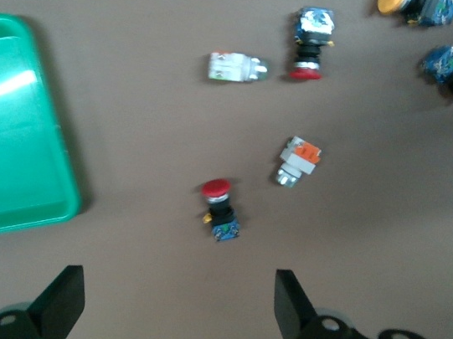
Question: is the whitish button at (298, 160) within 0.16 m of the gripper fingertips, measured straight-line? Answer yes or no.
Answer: No

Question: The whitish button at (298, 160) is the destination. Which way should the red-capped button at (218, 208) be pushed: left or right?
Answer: Right

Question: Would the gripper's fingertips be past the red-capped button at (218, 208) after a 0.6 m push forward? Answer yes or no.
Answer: Yes

